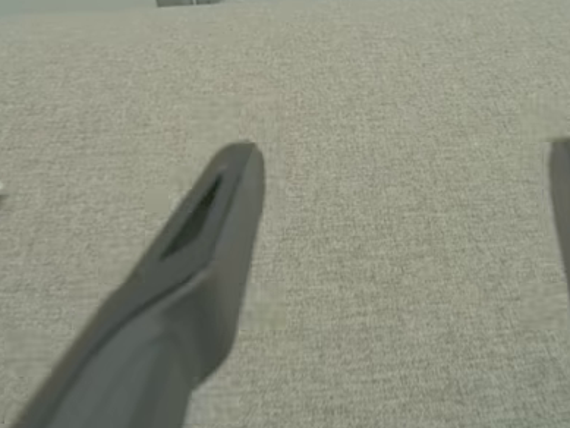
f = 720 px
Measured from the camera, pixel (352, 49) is 0.40 m away.
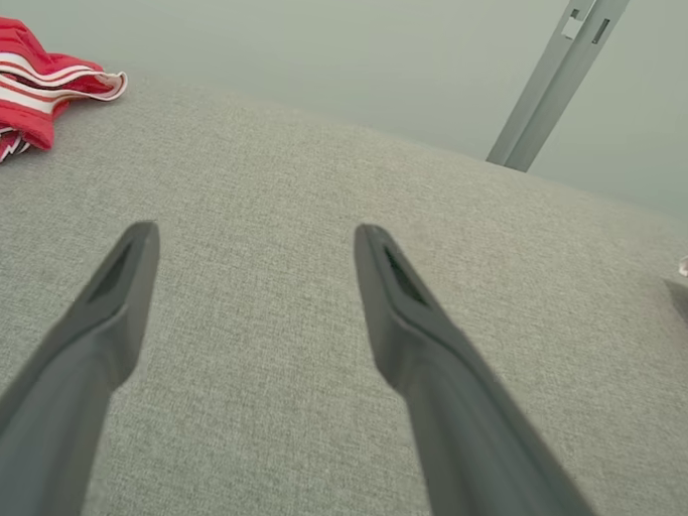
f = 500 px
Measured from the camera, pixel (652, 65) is 0.77 m away.
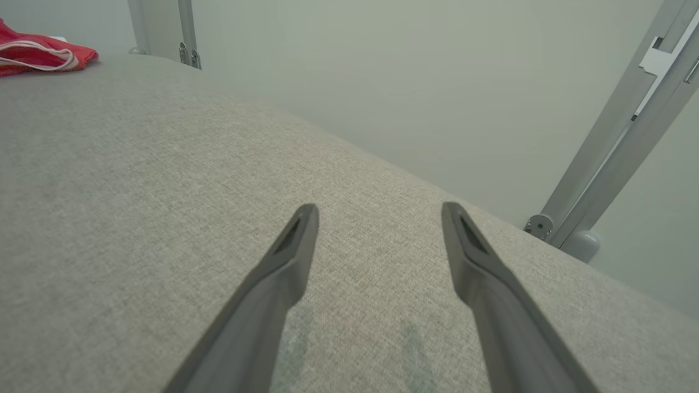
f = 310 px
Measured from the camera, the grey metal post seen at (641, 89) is 0.34 m away.
